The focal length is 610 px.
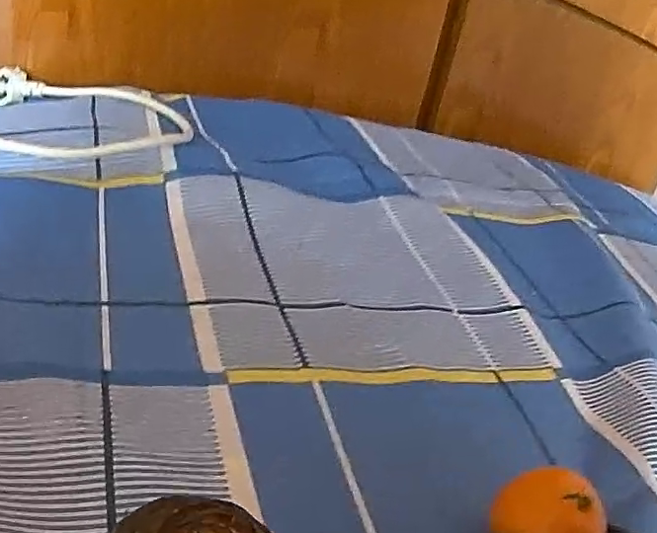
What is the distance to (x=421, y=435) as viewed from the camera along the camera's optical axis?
222 millimetres

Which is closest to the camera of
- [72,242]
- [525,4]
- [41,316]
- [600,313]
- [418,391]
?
[41,316]

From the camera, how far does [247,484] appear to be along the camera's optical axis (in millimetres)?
181

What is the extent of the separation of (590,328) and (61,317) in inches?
10.99

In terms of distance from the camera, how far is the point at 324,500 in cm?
18.4

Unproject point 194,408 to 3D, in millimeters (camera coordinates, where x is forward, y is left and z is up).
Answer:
(205, 47, -49)

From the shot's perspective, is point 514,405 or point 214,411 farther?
point 514,405

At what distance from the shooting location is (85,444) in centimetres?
17.6

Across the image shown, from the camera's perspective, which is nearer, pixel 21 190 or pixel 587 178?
pixel 21 190

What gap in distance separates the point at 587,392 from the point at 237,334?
0.172 metres

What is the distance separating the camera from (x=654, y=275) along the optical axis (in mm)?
442

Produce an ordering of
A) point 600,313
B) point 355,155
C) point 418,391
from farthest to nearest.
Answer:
point 355,155 → point 600,313 → point 418,391

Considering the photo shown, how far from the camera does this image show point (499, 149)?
0.571 m

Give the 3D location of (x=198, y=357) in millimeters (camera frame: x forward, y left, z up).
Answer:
(228, 50, -35)

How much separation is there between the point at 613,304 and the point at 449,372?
16.7 cm

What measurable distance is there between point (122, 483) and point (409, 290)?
0.185 m

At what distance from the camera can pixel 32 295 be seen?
233mm

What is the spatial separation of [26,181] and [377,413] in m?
0.221

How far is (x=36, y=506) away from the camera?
0.152 meters

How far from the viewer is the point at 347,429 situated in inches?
8.46

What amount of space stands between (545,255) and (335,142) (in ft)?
0.558

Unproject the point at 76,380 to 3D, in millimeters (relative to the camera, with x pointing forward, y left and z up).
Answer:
(199, 89, -39)

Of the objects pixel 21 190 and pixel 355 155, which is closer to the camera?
pixel 21 190
